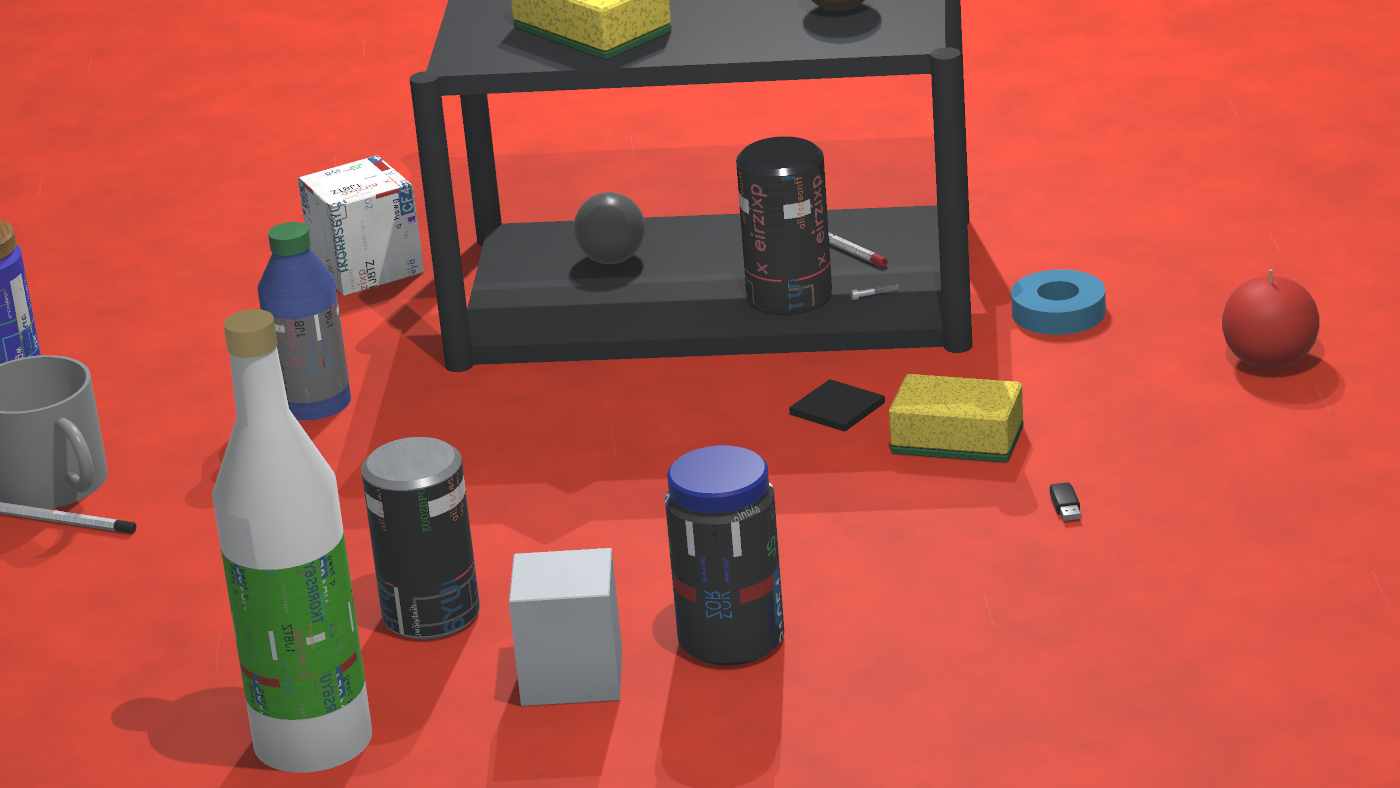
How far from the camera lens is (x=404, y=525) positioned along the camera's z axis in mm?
2255

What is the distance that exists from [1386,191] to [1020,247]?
0.304 meters

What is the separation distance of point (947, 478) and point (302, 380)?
1.611 ft

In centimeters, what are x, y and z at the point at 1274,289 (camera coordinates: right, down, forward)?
(41.7, -7.6, 251.1)

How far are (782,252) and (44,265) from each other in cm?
64.7

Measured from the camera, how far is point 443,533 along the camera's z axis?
226.4 cm

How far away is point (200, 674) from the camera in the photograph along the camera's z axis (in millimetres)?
2284

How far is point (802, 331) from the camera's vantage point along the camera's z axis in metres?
2.613

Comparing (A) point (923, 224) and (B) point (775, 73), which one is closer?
(B) point (775, 73)

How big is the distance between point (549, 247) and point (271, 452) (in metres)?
0.719

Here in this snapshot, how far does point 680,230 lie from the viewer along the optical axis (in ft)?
9.125

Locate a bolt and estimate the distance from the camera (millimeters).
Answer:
[872,291], 2651 millimeters

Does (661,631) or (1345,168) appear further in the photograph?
(1345,168)

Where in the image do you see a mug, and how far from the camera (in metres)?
[48,432], 2.465 metres

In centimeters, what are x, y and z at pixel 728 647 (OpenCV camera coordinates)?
(1.8, 16.4, 223.2)

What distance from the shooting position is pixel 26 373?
253.3 centimetres

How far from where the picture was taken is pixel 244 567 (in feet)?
6.918

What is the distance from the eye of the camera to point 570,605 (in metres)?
2.185

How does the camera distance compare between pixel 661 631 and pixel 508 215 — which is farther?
pixel 508 215
